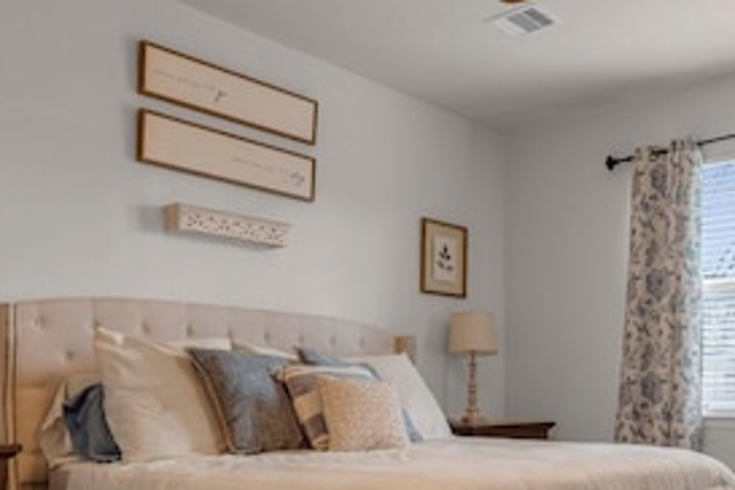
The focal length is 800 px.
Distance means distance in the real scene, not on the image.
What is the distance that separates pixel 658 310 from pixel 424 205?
1.53 m

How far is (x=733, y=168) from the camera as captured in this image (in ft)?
13.8

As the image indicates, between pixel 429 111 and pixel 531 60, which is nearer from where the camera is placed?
pixel 531 60

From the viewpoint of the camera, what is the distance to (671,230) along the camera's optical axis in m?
4.25

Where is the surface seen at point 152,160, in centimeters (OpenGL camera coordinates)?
(-89, 33, -370)

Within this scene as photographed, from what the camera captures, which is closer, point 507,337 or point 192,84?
point 192,84

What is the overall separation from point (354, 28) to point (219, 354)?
5.85ft

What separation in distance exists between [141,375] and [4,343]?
0.53m

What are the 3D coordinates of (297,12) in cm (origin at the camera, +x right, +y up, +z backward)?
(-28, 102, -391)

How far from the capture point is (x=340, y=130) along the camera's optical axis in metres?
4.48

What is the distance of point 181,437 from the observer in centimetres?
287

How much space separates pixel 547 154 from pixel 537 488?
3459 mm

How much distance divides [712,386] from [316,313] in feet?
7.20

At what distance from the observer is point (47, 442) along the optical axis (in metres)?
3.10

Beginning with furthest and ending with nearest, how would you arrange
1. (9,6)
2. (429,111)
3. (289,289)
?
(429,111), (289,289), (9,6)

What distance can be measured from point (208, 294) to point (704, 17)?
259 centimetres

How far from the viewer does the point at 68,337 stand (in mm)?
3295

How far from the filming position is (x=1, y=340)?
3.12m

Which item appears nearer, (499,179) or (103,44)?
(103,44)

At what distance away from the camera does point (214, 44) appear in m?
4.01

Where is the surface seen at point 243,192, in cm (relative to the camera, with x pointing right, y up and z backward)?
(-56, 22, -403)

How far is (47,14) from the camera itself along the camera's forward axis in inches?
140

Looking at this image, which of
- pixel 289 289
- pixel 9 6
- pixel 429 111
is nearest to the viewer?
pixel 9 6
